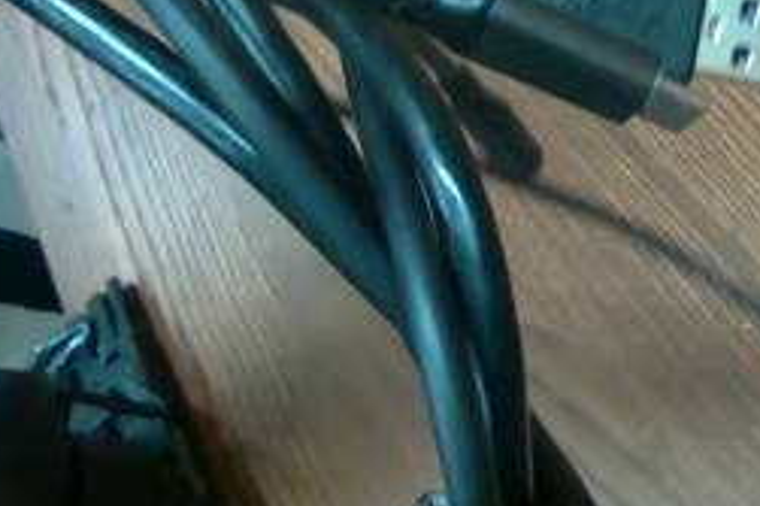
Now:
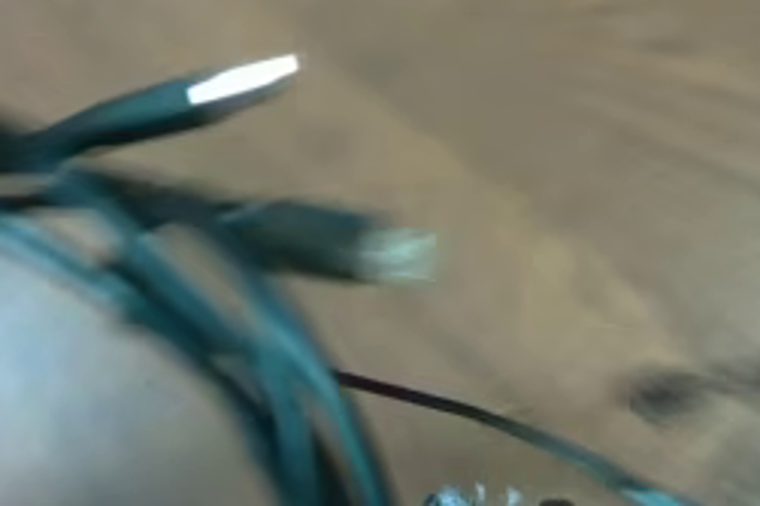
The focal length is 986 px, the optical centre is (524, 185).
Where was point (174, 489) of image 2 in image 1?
[396, 344]
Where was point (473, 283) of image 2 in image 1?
[747, 168]
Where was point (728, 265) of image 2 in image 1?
out of view
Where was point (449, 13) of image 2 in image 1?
out of view
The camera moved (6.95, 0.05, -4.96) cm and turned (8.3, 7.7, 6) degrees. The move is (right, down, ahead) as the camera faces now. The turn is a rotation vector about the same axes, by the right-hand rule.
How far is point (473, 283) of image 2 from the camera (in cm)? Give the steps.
In image 1: (747, 168)
Lens distortion: small
Corrected for the turn = (747, 168) rotated by (-8.3, -7.7, -6) degrees = (617, 294)
Parallax in x = 617 − 473 = 144 px
Pixels from centre = 617 − 524 = 93 px
Depth = (focal length × move right − pixels from centre × move ahead) / parallax = (986 × 6.95 − 93 × (-4.96)) / 144 = (6852.7 − (-461.28)) / 144 = 7313.98 / 144 = 50.8 cm
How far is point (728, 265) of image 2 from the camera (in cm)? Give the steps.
In image 1: out of view, so can't triangulate
Depth by eye ≈ 45.5 cm
